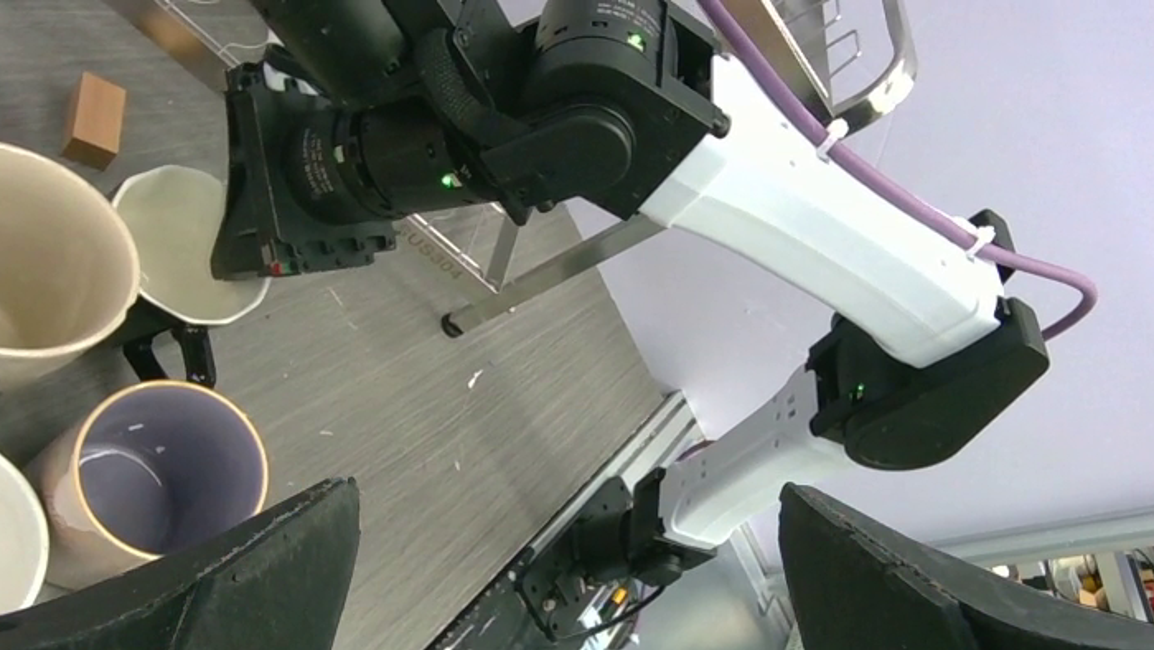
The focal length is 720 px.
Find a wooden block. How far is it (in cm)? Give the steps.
Position in the image: (99, 99)
Edge pixels: (88, 164), (101, 77)
Span in pixels = sqrt((101 - 88)**2 + (164 - 77)**2) = 88 px
Physical span ~ 5.7 cm
Distance = focal length * physical span / span in pixels = 720 * 5.7 / 88 = 46.6 cm
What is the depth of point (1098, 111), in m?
0.629
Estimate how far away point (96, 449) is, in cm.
40.2
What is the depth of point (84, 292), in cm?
33.3
